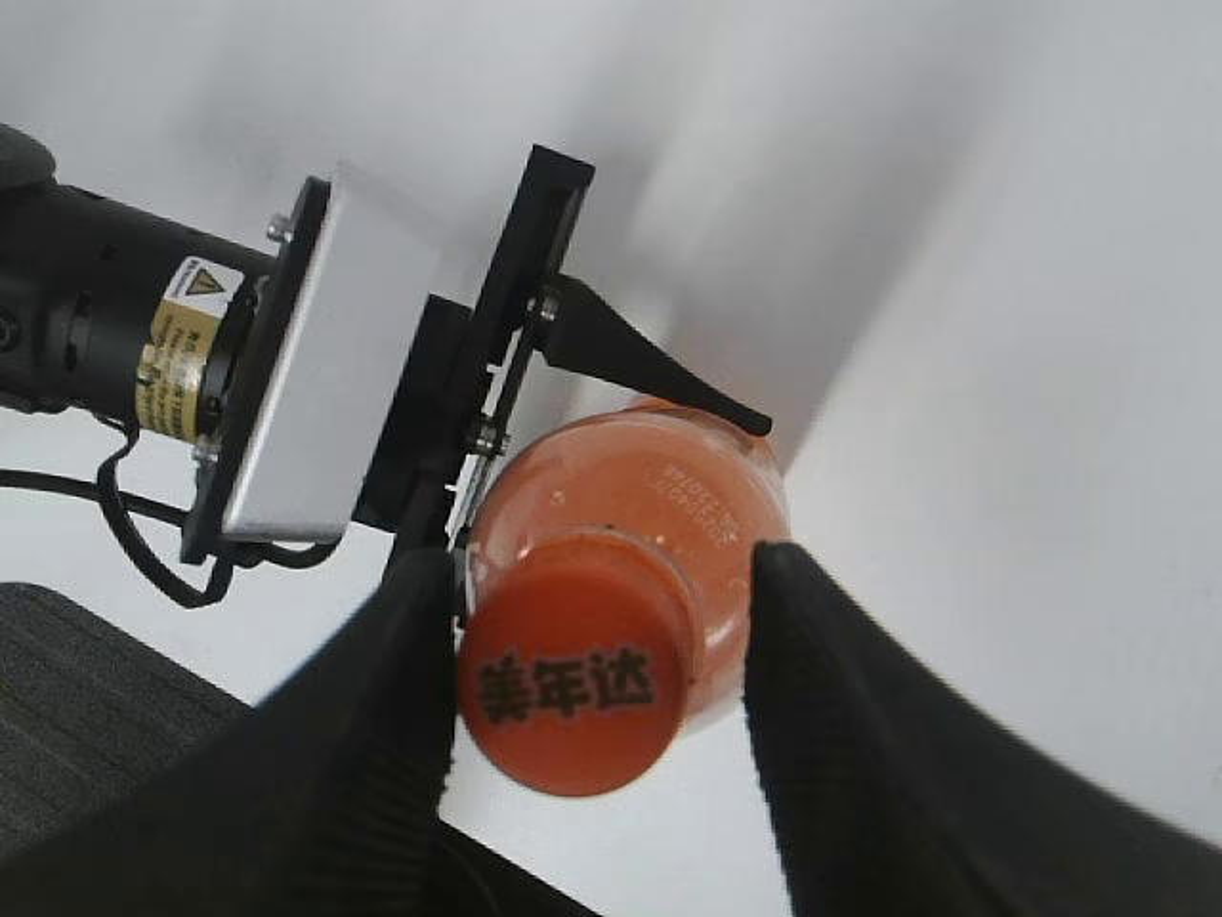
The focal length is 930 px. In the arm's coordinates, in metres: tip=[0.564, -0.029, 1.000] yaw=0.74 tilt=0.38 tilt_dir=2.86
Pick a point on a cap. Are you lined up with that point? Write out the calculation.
Cap: at (575, 690)
Spot straight below the gripper: (606, 619)
Gap right in the image ~ -0.002 m
Gap up in the image ~ -0.006 m
Image right, in the arm's axes = (cos(yaw), sin(yaw)) = (cos(0.74), sin(0.74)) = (0.738, 0.674)
Image up, in the arm's axes = (-sin(yaw), cos(yaw)) = (-0.674, 0.738)
Move = gap right * image right + gap up * image up = -0.002 * (0.738, 0.674) + (-0.006) * (-0.674, 0.738) = (0.003, -0.006) m
New position = tip + move = (0.564, -0.029) + (0.003, -0.006) = (0.567, -0.035) m
Length of the move = sqrt(0.003**2 + (-0.006)**2) = 0.007 m
Lined up (within 0.02 m)? 0.007 < 0.02, so yes
